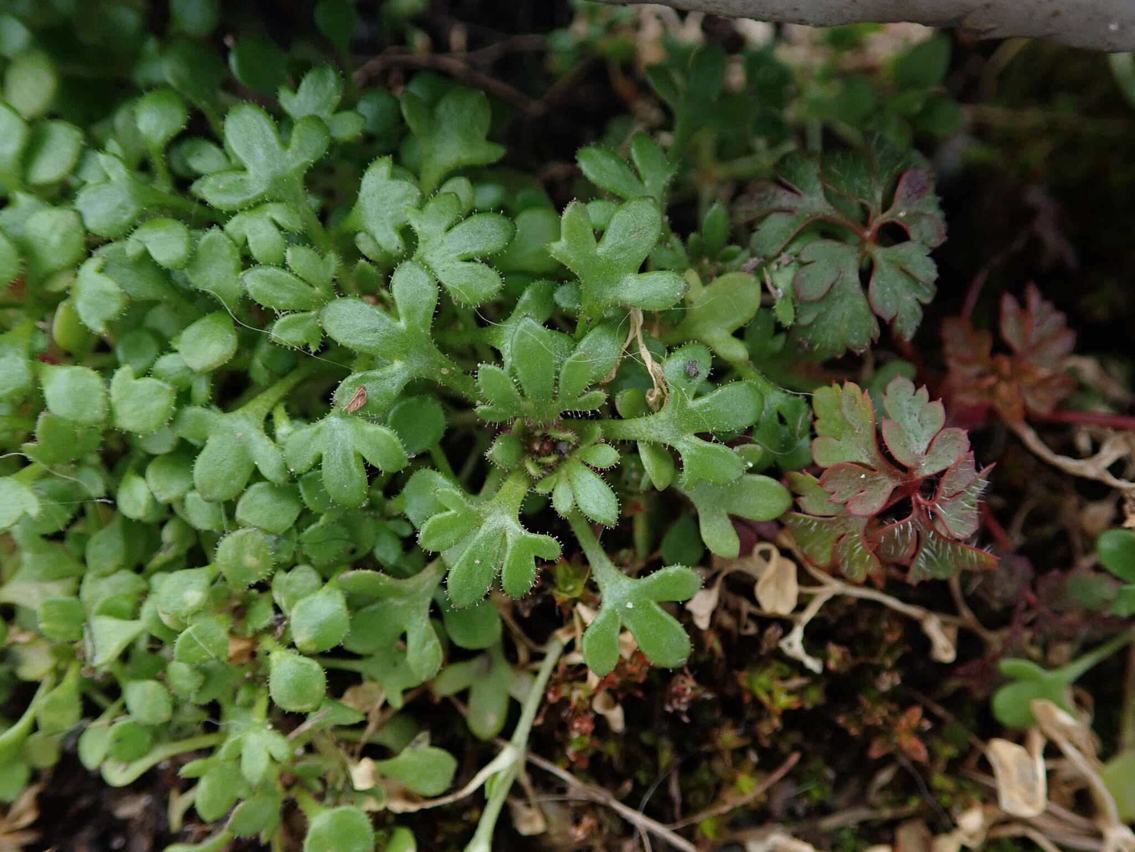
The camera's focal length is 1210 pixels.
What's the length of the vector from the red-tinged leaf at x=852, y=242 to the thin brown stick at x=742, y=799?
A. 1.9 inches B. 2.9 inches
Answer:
A. 1.9 inches
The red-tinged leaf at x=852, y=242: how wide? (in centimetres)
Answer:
1.6 centimetres
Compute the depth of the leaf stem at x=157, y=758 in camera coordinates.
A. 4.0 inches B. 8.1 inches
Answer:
A. 4.0 inches
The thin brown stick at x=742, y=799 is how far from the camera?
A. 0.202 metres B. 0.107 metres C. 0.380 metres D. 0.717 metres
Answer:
B. 0.107 metres
